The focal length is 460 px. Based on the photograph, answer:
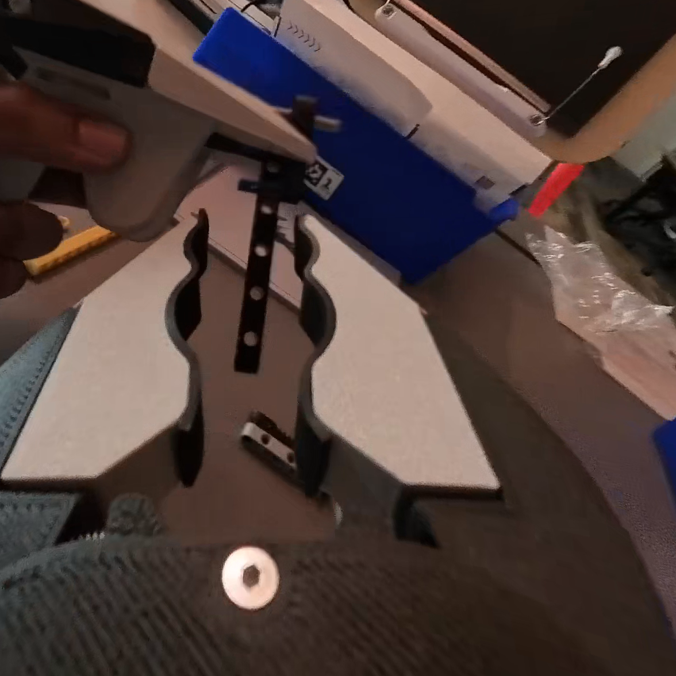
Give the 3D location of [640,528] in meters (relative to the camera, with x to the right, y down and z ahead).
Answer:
(0.208, 0.128, 0.409)

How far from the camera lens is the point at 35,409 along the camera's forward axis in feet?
0.224

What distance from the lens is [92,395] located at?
0.072 m

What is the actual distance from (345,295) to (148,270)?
0.144ft

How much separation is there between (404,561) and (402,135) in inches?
13.64

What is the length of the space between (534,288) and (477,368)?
53.8 centimetres

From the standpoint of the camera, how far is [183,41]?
0.471m

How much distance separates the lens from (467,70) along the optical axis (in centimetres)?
45.9

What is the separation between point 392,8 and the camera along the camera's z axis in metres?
0.453

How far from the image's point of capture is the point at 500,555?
65mm

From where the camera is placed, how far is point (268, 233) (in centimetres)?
16.1

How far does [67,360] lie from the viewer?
76 millimetres

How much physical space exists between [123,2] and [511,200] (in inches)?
18.60

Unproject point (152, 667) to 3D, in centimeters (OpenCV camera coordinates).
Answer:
(-1.8, 3.0, 4.7)

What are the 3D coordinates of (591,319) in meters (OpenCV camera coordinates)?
(0.281, -0.031, 0.600)

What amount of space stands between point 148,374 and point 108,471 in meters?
0.018

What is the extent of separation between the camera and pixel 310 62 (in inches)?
13.39
